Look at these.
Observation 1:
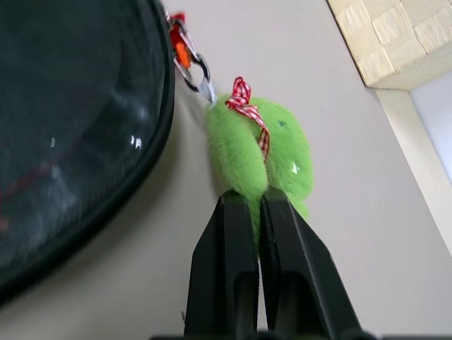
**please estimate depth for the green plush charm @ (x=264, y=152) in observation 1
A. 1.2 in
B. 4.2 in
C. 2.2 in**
B.

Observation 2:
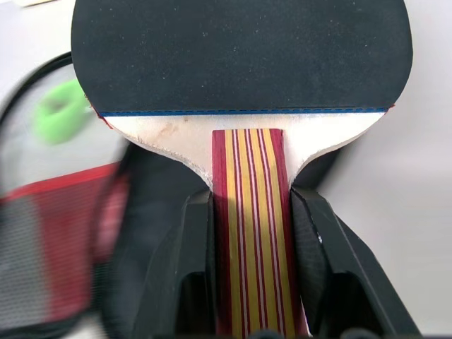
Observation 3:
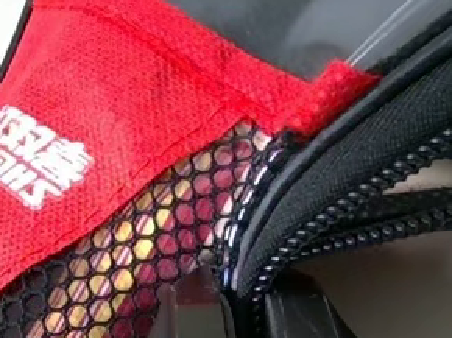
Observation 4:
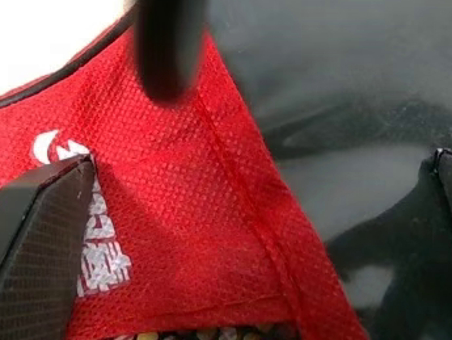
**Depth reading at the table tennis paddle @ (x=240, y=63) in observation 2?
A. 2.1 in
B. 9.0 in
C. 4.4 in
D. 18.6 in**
C.

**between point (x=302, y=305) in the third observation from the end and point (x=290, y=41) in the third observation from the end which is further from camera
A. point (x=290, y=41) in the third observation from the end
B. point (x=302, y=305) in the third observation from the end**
A.

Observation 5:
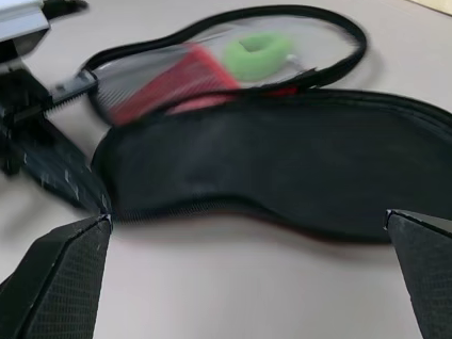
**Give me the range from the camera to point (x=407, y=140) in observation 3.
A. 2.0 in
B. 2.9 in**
B.

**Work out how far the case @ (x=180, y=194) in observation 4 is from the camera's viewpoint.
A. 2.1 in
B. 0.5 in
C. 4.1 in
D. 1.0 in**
C.

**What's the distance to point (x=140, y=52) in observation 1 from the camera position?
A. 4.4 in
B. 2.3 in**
A.

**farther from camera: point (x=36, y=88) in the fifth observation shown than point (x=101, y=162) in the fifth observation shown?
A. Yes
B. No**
B.

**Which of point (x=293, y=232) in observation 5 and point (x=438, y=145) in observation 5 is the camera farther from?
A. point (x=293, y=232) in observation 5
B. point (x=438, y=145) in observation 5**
B.

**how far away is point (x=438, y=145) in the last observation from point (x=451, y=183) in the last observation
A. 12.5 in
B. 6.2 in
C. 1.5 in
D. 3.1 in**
C.

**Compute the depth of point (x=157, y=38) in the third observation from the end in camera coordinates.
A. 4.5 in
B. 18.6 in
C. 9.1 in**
A.

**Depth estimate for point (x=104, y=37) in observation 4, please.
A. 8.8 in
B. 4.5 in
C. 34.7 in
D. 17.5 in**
B.

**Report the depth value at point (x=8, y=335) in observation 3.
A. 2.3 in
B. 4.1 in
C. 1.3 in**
B.

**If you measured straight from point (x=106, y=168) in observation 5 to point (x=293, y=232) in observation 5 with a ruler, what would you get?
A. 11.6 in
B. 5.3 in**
B.

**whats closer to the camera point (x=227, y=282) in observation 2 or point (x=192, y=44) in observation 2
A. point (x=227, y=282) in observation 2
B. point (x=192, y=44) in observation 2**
A.

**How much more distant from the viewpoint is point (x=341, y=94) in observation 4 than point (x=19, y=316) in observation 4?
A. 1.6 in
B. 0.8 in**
A.

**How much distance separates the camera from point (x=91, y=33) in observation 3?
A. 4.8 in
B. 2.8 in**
A.

